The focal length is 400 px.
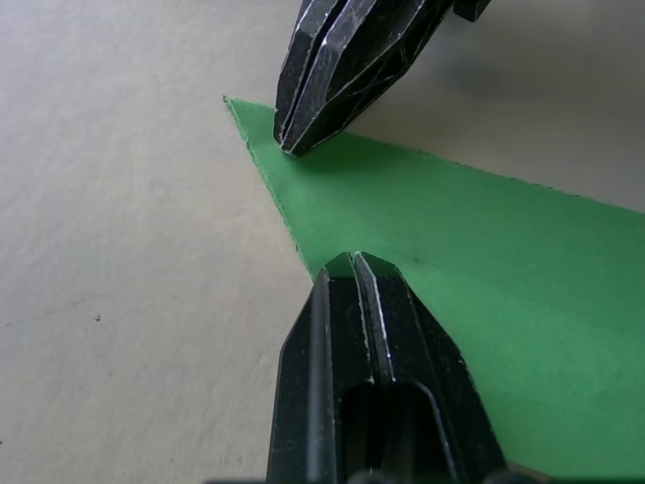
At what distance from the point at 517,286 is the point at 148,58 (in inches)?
5.06

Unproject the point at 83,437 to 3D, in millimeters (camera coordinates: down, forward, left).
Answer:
(41, 82, 50)

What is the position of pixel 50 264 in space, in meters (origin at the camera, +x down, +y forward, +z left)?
(0.006, 0.095, 0.066)

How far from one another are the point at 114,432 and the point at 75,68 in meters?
0.107

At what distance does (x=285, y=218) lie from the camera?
0.349 ft

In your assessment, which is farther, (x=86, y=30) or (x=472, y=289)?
(x=86, y=30)

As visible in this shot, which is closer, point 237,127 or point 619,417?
point 619,417

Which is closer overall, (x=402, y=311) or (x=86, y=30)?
(x=402, y=311)

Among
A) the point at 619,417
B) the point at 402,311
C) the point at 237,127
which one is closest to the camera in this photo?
the point at 402,311

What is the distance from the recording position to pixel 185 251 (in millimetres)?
100

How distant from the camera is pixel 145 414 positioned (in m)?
0.084

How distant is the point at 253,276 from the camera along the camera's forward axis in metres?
0.099

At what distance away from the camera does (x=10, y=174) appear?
10.5cm

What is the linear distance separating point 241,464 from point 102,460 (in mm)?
28

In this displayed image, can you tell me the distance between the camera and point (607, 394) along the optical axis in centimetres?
9.2

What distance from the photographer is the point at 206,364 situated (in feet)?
0.295

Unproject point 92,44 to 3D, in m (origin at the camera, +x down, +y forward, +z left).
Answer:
(-0.063, 0.126, 0.074)

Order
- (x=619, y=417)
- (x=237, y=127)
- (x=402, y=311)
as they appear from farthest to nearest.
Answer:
(x=237, y=127)
(x=619, y=417)
(x=402, y=311)

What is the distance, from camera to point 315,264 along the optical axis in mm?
102

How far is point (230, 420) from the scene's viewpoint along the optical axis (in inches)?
3.38

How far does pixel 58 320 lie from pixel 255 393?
4.9 cm

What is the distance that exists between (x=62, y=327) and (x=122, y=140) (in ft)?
0.174

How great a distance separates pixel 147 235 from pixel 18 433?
0.161ft
